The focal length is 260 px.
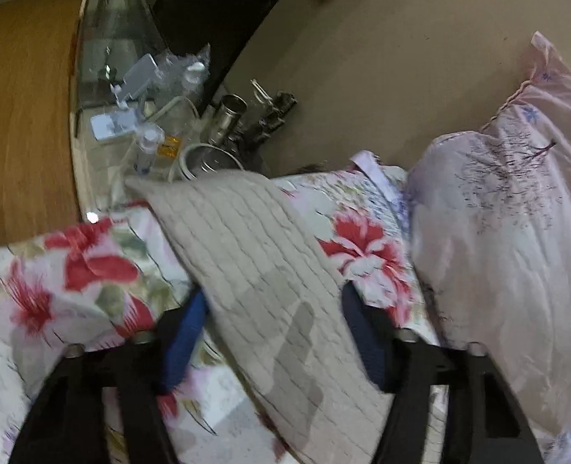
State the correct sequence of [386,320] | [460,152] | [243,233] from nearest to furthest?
[386,320]
[243,233]
[460,152]

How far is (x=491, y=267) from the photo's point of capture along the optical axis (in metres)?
0.166

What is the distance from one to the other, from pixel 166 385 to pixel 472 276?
233 mm

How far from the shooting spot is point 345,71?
0.368 metres

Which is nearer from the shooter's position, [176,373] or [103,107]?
[176,373]

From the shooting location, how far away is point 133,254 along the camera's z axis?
0.363ft

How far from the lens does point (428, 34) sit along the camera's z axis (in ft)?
0.828

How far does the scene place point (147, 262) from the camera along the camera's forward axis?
114 millimetres

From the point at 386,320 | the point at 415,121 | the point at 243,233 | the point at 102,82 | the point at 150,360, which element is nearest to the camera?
the point at 150,360

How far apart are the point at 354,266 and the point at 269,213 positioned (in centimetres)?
7.9

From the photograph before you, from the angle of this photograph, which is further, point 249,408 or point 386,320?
point 249,408

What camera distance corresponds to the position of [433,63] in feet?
0.885

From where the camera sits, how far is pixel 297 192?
0.627ft

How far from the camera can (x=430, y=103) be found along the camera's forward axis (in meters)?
0.300

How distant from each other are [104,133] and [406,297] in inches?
20.06

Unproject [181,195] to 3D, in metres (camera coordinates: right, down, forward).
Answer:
(-0.059, -0.021, 0.136)

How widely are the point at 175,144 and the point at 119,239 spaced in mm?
334

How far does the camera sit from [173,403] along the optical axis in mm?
91

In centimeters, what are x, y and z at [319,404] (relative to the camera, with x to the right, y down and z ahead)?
(2.2, 10.4, 13.0)

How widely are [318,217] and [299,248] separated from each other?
34 mm

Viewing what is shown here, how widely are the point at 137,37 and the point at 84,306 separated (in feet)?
2.563

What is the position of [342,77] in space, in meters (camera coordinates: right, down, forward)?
(0.100, -0.264, 0.376)

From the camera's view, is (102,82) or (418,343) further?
(102,82)
